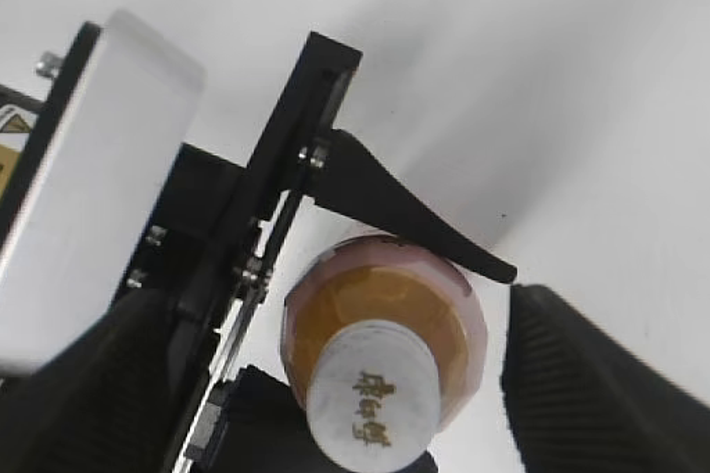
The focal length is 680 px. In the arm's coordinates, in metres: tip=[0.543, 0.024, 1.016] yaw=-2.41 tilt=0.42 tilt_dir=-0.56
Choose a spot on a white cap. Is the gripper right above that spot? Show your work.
White cap: at (373, 391)
Spot straight below the gripper: (361, 282)
Error right in the picture ≈ 0.005 m
Error up in the picture ≈ -0.017 m
Picture right, in the arm's axes = (cos(yaw), sin(yaw)) = (cos(-2.41), sin(-2.41)) = (-0.744, -0.668)
Picture up, in the arm's axes = (-sin(yaw), cos(yaw)) = (0.668, -0.744)
Move = error right × picture right + error up × picture up = 0.005 × (-0.744, -0.668) + (-0.017) × (0.668, -0.744) = (-0.015, 0.009) m
New position = tip + move = (0.543, 0.024) + (-0.015, 0.009) = (0.528, 0.033) m
Length of the move = √((-0.015)² + 0.009²) = 0.017 m
Lined up (within 0.02 m)? 0.017 < 0.02, so yes
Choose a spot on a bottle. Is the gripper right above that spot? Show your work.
Bottle: at (383, 347)
Spot straight below the gripper: (361, 282)
Error right in the picture ≈ 0.008 m
Error up in the picture ≈ -0.008 m
Picture right, in the arm's axes = (cos(yaw), sin(yaw)) = (cos(-2.41), sin(-2.41)) = (-0.744, -0.668)
Picture up, in the arm's axes = (-sin(yaw), cos(yaw)) = (0.668, -0.744)
Move = error right × picture right + error up × picture up = 0.008 × (-0.744, -0.668) + (-0.008) × (0.668, -0.744) = (-0.011, 0.001) m
New position = tip + move = (0.543, 0.024) + (-0.011, 0.001) = (0.532, 0.025) m
Length of the move = √((-0.011)² + 0.001²) = 0.011 m
Lined up (within 0.02 m)? 0.011 < 0.02, so yes
